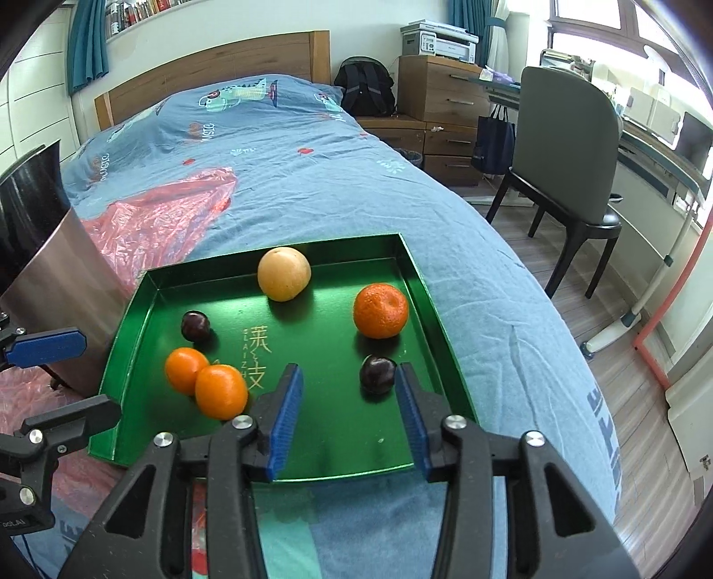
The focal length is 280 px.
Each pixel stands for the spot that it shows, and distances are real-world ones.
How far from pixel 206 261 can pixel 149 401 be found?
0.16 meters

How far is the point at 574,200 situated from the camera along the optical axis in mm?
586

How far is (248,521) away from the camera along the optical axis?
44 millimetres

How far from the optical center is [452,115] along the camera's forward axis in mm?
1249

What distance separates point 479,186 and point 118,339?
2.00 meters

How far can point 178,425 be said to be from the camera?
0.17 m

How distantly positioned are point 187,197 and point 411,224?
16.42 inches

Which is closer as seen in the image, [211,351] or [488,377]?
[488,377]

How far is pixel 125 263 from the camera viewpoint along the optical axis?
0.980ft

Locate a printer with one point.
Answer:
(439, 40)

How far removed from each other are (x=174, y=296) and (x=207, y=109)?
1084 millimetres

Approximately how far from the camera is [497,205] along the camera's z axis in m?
0.95

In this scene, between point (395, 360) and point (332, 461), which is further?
point (395, 360)

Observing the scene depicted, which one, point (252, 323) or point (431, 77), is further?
point (431, 77)

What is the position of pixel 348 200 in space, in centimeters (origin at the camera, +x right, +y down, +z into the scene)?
(0.1, -14.7, 39.1)

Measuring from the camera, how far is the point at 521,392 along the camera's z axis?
0.18 m

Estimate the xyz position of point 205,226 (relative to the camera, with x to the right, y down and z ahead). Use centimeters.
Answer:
(-21.0, -10.6, 35.6)

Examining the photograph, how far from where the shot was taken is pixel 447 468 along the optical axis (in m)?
0.06
